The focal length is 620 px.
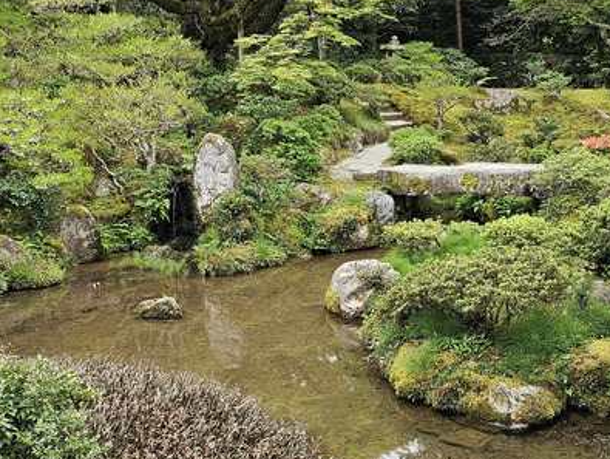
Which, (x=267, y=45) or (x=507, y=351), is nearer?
(x=507, y=351)

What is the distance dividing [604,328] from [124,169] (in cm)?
1226

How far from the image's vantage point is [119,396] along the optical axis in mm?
6383

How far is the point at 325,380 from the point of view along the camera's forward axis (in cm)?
902

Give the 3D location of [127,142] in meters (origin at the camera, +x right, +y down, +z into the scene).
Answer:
(-4.37, -2.10, 16.55)

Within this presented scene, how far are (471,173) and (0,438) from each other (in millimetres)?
12285

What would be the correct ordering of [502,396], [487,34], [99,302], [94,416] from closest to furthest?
[94,416]
[502,396]
[99,302]
[487,34]

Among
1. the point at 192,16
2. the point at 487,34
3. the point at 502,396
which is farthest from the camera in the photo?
the point at 487,34

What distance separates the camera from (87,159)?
16641mm

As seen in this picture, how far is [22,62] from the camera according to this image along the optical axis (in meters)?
15.6

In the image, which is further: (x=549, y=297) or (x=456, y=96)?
(x=456, y=96)

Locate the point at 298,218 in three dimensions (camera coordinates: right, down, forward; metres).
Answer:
(-0.09, -0.23, 15.83)

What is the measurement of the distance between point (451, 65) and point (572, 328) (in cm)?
1760

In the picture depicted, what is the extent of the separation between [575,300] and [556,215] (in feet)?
10.1

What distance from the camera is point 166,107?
15.6 metres

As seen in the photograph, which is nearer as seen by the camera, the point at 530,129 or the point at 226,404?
the point at 226,404

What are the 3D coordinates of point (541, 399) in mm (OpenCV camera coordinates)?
(3051, 2190, 7486)

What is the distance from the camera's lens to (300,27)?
21.5 m

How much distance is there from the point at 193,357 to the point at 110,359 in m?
1.21

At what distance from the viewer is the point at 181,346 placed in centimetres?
1042

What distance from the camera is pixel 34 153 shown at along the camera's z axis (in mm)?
14731

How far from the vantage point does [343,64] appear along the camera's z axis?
81.9 ft

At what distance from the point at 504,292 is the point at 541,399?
4.78 ft
